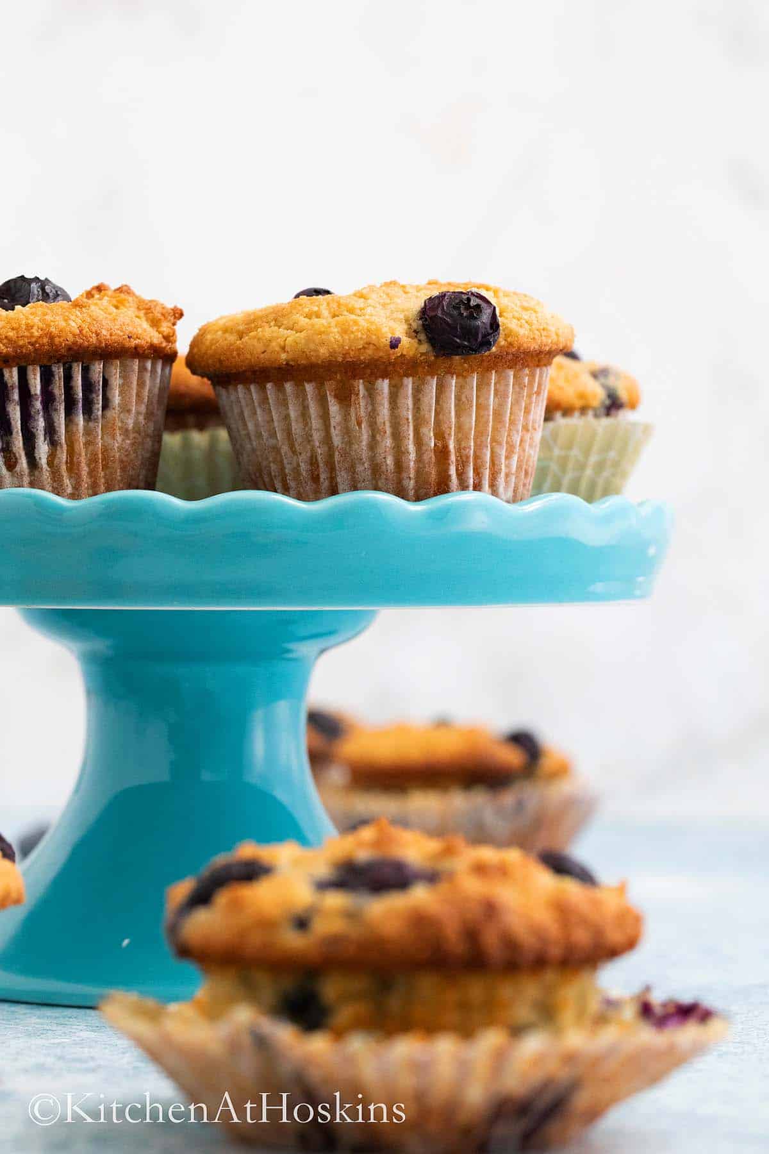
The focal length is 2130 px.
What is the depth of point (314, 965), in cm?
30.4
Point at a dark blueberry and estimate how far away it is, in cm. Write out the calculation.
Location: (377, 876)
Edges: (315, 883), (437, 872)
Size in the image = √((437 − 315)² + (883 − 872)²) = 122 px
Real size ≈ 1.8 cm
Depth = focal length × real size / size in the image = 2130 × 1.8 / 122 = 31.4 cm
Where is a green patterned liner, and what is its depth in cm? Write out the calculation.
Location: (588, 455)
Edges: (534, 474), (650, 435)
Size in the image = √((650 − 534)² + (474 − 435)²) = 122 px
Real size ≈ 2.8 cm
Depth = focal length × real size / size in the image = 2130 × 2.8 / 122 = 48.9 cm
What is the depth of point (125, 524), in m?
0.378
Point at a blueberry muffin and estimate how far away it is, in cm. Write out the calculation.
Location: (408, 997)
Edges: (113, 997), (722, 1020)
Size in the image = √((722 − 113)² + (1020 − 997)²) = 609 px
Real size ≈ 8.8 cm
Depth = focal length × real size / size in the image = 2130 × 8.8 / 609 = 30.8 cm
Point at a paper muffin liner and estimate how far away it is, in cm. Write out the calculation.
Location: (389, 434)
Edges: (231, 436), (539, 432)
Size in the image = √((539 − 231)² + (436 − 432)²) = 308 px
Real size ≈ 6.1 cm
Depth = focal length × real size / size in the image = 2130 × 6.1 / 308 = 42.2 cm
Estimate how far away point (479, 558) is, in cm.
38.1
